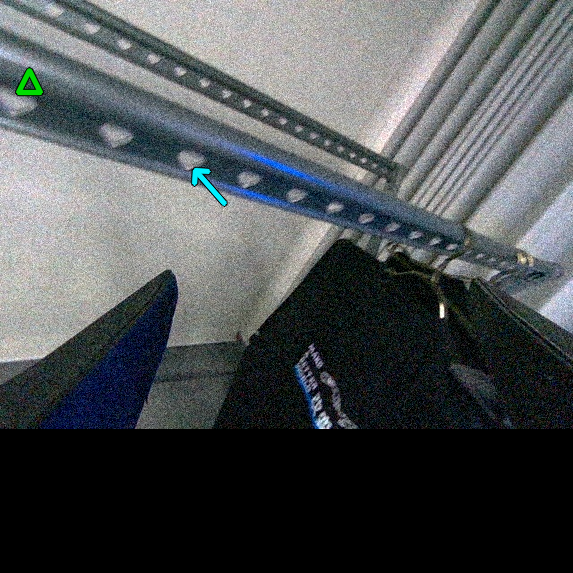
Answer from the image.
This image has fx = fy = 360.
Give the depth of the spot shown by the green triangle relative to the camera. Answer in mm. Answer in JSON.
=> {"value_mm": 186}
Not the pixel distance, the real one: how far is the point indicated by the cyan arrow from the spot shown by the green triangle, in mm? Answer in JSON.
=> {"value_mm": 110}
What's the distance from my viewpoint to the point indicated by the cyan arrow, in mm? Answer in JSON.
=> {"value_mm": 265}
